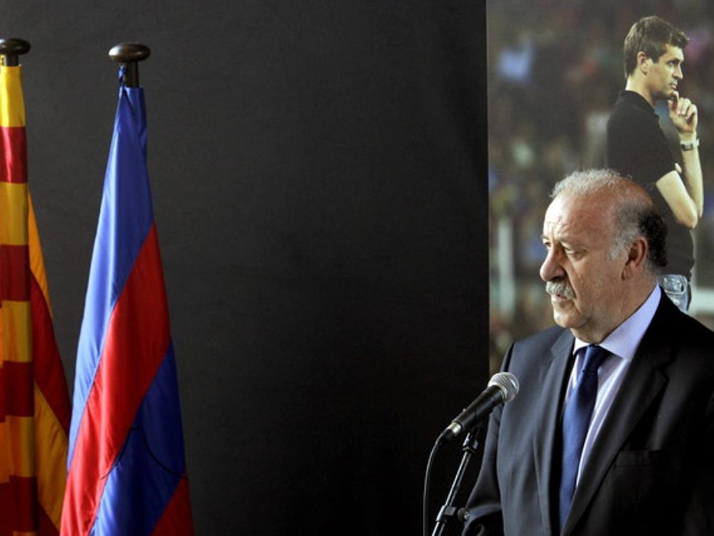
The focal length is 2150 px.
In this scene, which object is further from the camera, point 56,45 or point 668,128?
point 56,45

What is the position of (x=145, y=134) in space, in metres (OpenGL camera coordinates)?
(-0.60, 0.38, -6.14)

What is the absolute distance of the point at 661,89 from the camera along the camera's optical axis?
5219 mm

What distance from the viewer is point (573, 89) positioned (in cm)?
553

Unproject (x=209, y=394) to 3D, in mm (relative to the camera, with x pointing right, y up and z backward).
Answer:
(-495, -424, -7233)

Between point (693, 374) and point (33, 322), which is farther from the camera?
point (33, 322)

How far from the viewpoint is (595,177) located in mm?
4416

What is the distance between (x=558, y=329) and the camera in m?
4.80

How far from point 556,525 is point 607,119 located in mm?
1463

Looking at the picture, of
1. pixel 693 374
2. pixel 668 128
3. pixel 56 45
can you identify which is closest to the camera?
pixel 693 374

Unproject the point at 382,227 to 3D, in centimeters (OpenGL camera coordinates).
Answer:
(8, 12, -642)

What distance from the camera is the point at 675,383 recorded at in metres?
4.14

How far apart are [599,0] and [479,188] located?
0.85 meters

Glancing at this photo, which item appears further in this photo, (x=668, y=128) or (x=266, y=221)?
(x=266, y=221)

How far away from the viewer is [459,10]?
19.9ft

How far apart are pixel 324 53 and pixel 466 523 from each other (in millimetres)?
2199

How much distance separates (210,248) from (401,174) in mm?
1039

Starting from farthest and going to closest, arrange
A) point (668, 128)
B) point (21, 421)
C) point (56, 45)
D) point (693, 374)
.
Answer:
point (56, 45) → point (21, 421) → point (668, 128) → point (693, 374)

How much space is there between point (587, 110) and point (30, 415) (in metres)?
2.02

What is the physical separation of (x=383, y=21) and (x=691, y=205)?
60.7 inches

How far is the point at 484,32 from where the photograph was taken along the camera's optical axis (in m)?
5.96

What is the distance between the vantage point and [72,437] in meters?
6.07

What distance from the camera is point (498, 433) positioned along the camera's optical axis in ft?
15.7
